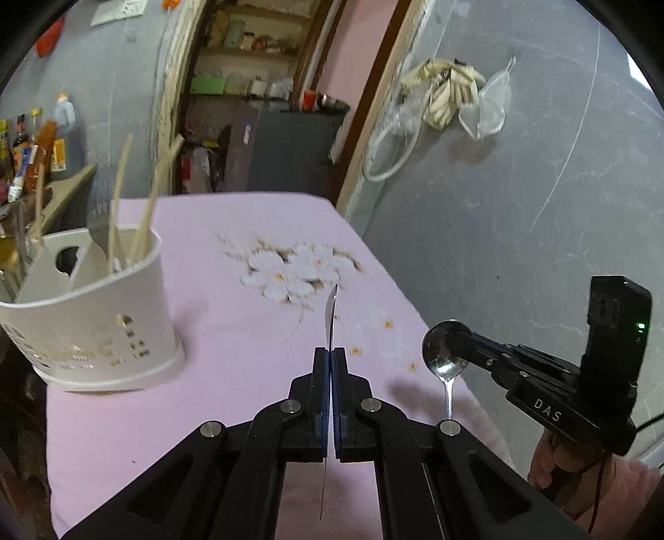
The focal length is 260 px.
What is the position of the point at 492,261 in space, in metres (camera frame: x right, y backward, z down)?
(0.473, -0.622, -0.080)

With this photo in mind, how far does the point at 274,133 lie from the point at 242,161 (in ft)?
0.800

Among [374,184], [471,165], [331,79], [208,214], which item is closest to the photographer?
[208,214]

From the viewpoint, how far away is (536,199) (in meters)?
0.468

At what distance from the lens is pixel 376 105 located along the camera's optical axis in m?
0.750

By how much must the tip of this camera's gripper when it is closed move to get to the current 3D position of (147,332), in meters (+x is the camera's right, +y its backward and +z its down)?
(-0.130, -0.019, -0.004)

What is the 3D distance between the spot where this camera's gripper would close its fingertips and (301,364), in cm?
12.5

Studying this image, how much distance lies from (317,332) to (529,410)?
0.730 feet

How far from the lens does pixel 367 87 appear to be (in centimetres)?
75.2

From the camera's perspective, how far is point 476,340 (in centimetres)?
16.4

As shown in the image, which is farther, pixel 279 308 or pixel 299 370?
pixel 279 308

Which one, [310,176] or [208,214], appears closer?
[208,214]

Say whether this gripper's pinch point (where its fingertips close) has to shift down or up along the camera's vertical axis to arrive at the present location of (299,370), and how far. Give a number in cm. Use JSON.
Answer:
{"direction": "down", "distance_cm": 4.4}

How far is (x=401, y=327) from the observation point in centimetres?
32.3

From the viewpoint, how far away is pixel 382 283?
388 millimetres

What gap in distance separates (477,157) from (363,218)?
57.5cm

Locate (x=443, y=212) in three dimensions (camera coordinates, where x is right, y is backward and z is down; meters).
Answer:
(0.378, -0.751, -0.253)

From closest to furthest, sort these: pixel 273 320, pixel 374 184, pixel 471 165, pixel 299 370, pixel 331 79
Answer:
pixel 299 370 < pixel 273 320 < pixel 471 165 < pixel 374 184 < pixel 331 79

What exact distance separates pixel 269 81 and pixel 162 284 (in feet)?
6.723

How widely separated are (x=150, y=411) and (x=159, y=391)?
21 mm

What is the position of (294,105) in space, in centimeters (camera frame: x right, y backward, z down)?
(-17.9, -110.5, -98.6)

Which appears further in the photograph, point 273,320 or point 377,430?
point 273,320

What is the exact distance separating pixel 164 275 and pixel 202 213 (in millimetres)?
157

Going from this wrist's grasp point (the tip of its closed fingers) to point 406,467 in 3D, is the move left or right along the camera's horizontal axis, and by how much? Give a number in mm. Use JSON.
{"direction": "right", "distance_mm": 20}

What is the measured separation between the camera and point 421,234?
85.3 centimetres

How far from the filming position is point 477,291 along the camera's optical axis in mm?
678

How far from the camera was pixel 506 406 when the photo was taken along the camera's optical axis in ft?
1.901
